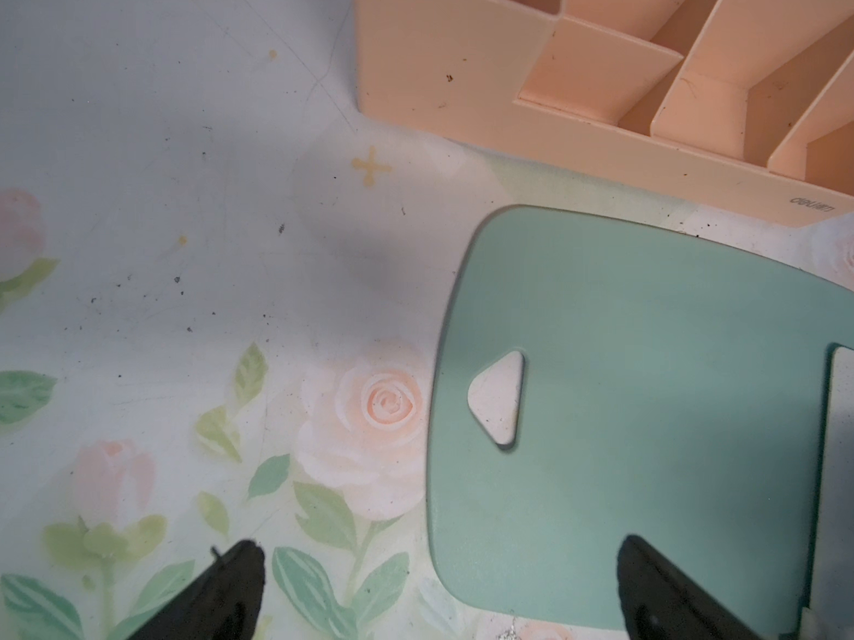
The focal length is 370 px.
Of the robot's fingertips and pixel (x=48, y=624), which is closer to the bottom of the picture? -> Pixel (x=48, y=624) is closer to the bottom edge than the robot's fingertips.
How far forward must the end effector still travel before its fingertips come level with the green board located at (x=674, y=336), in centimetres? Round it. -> Roughly 16 cm ahead of the tips.
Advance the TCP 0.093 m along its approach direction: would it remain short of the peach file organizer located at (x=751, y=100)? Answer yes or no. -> yes
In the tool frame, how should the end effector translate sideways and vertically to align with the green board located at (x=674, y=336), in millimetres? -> To center the green board located at (x=674, y=336) on the tool axis, the gripper moves 159 mm to the right and 35 mm down.
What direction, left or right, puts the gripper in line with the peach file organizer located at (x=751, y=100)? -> I'm going with right.
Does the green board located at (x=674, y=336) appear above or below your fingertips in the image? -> The green board located at (x=674, y=336) appears above the fingertips in the image.
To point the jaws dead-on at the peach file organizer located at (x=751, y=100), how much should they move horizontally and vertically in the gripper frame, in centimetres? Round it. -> In the gripper frame, pointing the fingers straight at the peach file organizer located at (x=751, y=100) calls for a shift of 20 cm to the right and 10 cm up.
